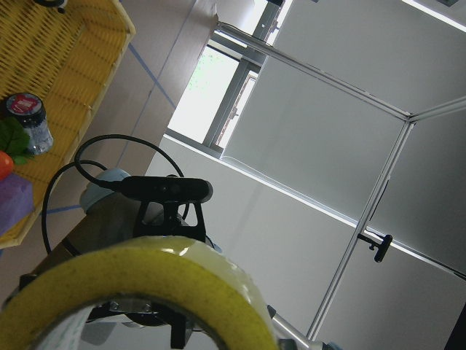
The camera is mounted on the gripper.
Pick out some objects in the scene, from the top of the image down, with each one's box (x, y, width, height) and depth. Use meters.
- yellow wicker basket: [0, 0, 135, 249]; 0.525 m
- small jar: [6, 93, 47, 62]; 0.443 m
- green leaf: [0, 117, 30, 40]; 0.455 m
- red tomato: [0, 151, 14, 30]; 0.446 m
- green leaf: [12, 155, 15, 10]; 0.470 m
- purple block: [0, 174, 33, 62]; 0.459 m

